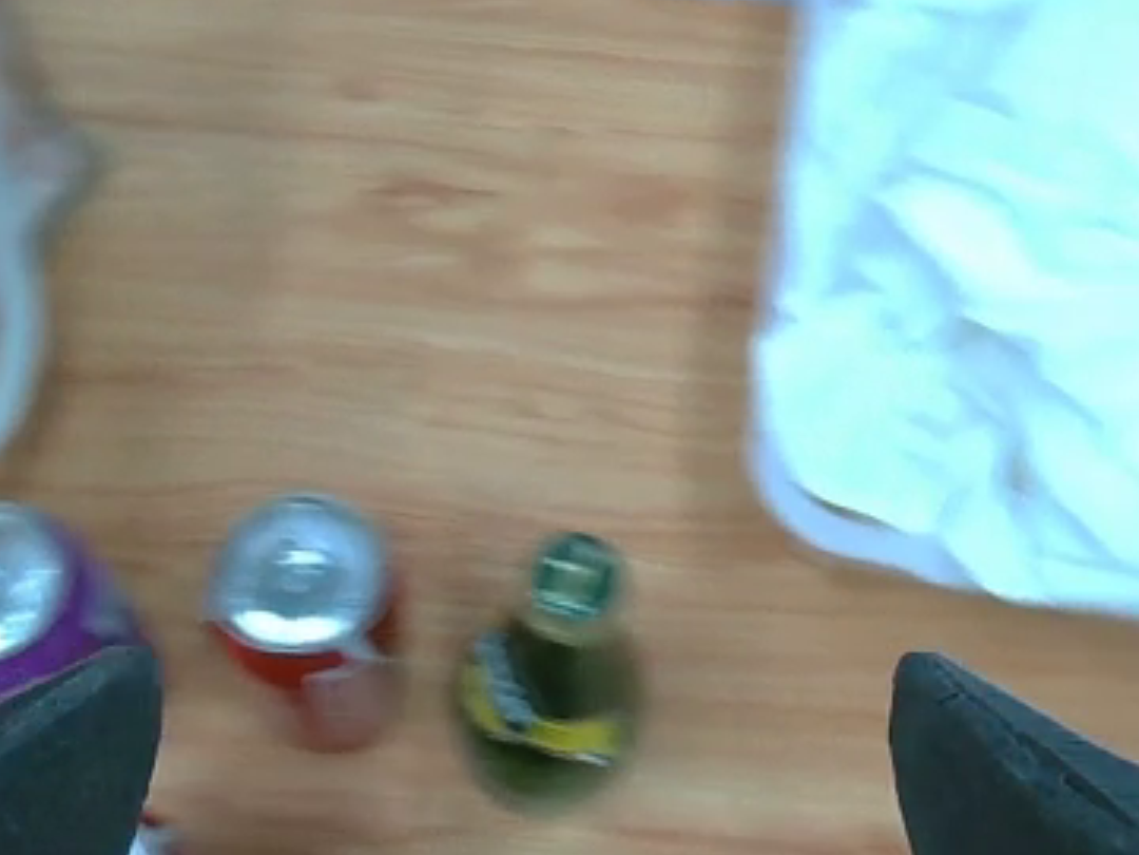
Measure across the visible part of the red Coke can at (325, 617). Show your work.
True span: about 5.7 cm
Edges: (247, 672), (395, 569)
Span in pixels = sqrt((395 - 247)^2 + (672 - 569)^2) = 180 px
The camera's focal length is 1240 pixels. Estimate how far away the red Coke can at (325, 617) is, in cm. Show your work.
Depth = focal length * true span / span in pixels = 1240 * 5.7 / 180 = 39.3 cm
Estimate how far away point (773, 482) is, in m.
0.432
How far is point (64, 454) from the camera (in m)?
0.527
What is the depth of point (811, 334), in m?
0.438
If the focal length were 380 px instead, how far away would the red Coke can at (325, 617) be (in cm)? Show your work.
Depth = focal length * true span / span in pixels = 380 * 5.7 / 180 = 12.0 cm
